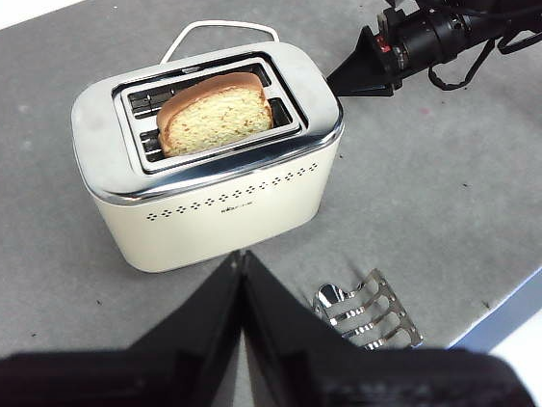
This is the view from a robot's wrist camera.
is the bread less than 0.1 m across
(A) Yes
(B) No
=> A
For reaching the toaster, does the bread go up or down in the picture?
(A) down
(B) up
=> A
